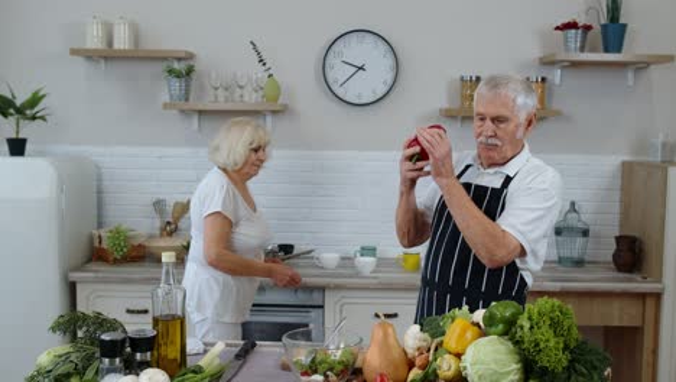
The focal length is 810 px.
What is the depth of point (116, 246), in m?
4.641
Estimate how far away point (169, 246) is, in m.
4.664
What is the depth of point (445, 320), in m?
1.958
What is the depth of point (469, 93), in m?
4.656
